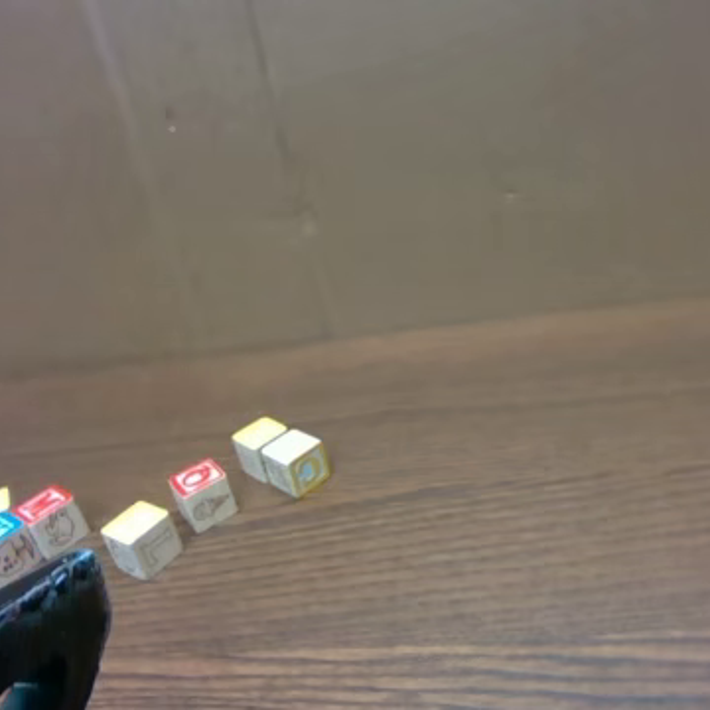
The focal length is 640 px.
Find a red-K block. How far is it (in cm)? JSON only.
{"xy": [188, 482], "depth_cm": 40.8}
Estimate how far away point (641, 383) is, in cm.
47.4
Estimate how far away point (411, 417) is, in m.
0.488
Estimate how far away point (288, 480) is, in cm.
41.6
